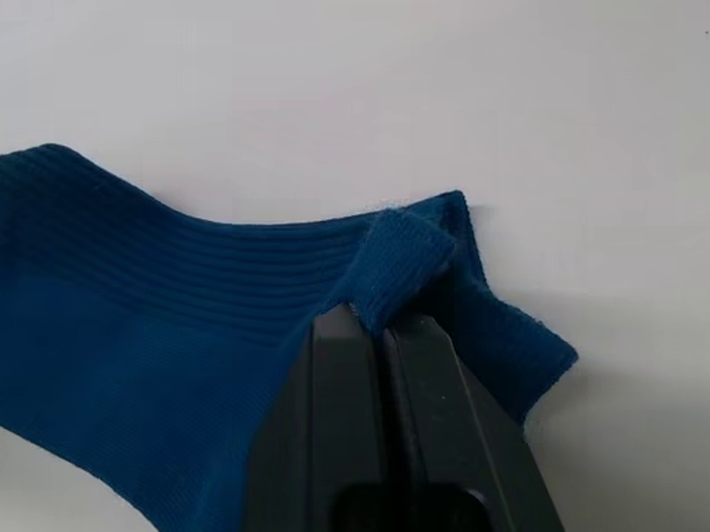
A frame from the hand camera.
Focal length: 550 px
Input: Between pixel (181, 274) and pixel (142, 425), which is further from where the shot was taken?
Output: Pixel (181, 274)
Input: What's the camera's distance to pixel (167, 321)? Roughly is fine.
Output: Roughly 14 cm
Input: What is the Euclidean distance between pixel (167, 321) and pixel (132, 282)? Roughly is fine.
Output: Roughly 2 cm
